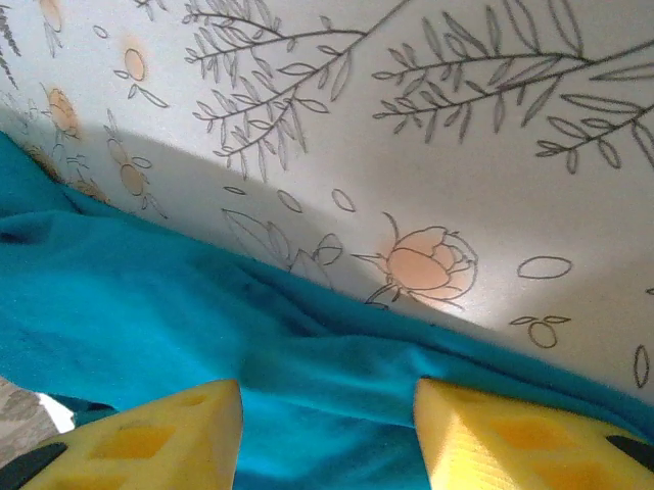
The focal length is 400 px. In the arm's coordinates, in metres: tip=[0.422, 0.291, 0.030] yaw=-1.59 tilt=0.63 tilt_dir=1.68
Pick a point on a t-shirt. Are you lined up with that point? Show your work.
T-shirt: pixel (154, 317)
Going straight down, the gripper lands at: (336, 394)
Error right in the image ≈ -0.052 m
Error up in the image ≈ 0.007 m
Image right, in the arm's axes = (cos(yaw), sin(yaw)) = (cos(-1.59), sin(-1.59)) = (-0.019, -1.000)
Image up, in the arm's axes = (-sin(yaw), cos(yaw)) = (1.000, -0.019)
Move = error right × image right + error up × image up = -0.052 × (-0.019, -1.000) + 0.007 × (1.000, -0.019) = (0.008, 0.052) m
Goal = tip + move = (0.422, 0.291) + (0.008, 0.052) = (0.430, 0.343) m
Length of the move = √(0.008² + 0.052²) = 0.053 m
Lined up (within 0.02 m)? 0.053 ≥ 0.02, so no
